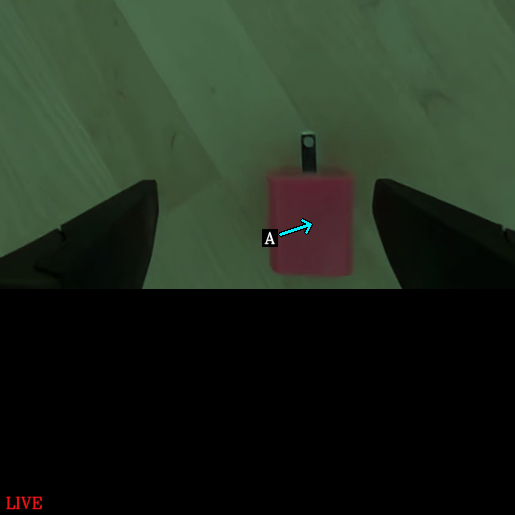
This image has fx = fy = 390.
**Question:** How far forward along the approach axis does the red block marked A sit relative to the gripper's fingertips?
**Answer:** About 28 mm, forward only.

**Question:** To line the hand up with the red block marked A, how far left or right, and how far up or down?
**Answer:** Just 21 mm to the right and 29 mm down.

